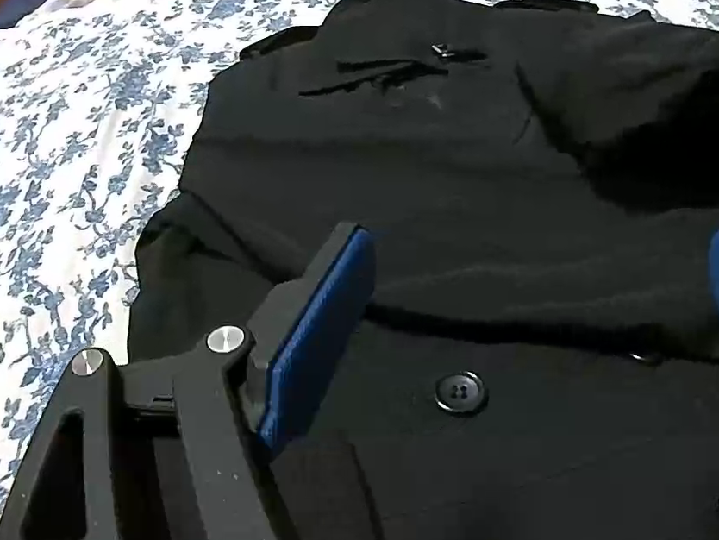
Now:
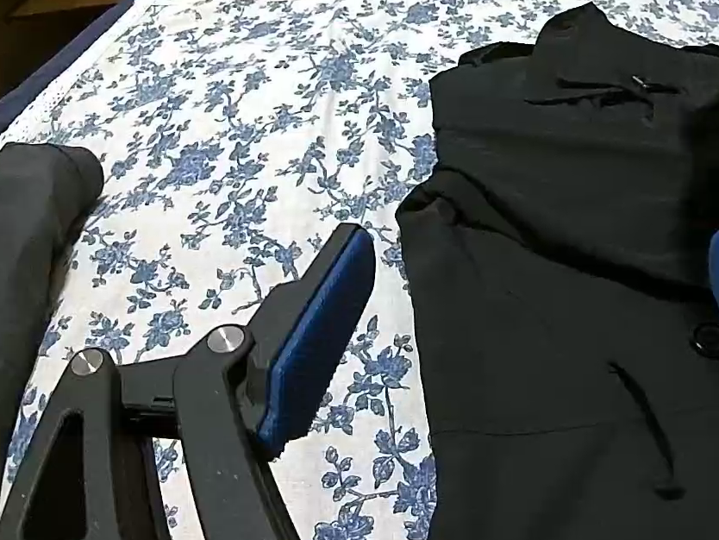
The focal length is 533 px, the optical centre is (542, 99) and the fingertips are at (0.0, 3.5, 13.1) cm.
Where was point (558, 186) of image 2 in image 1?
[294, 198]
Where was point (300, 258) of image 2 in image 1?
[63, 304]
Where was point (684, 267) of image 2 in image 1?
[438, 292]
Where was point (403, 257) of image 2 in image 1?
[135, 298]
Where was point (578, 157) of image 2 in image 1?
[329, 157]
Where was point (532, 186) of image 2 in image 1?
[268, 202]
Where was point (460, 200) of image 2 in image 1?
[193, 226]
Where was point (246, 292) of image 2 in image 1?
[21, 344]
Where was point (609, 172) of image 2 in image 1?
[363, 173]
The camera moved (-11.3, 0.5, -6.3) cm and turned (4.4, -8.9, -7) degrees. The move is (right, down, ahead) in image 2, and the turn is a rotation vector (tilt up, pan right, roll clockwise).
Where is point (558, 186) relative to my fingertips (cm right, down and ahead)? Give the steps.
In image 1: (294, 198)
Lens distortion: too large to triangulate
Depth by eye ≈ 35.3 cm
Right of the camera = (x − centre x) × depth ÷ focal length = (558 − 542) × 35.3 ÷ 533 = 1.1 cm
Down from the camera = (y − centre y) × depth ÷ focal length = (186 − 99) × 35.3 ÷ 533 = 5.8 cm
Offset = (right, down, depth) − fingertips = (1.1, 5.8, 35.3) − (0.0, 3.5, 13.1) = (1.1, 2.3, 22.2) cm
Would the fingertips close on that exact spot? no
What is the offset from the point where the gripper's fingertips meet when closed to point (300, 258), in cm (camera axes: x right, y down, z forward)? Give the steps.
In image 1: (63, 304)
Lens distortion: too large to triangulate
Depth by eye ≈ 29.2 cm
Right of the camera ≈ -14.8 cm
Down from the camera ≈ 9.7 cm
Offset = (right, down, depth) − fingertips = (-14.8, 9.7, 29.2) − (0.0, 3.5, 13.1) = (-14.8, 6.2, 16.1) cm
Would the fingertips close on that exact spot? no
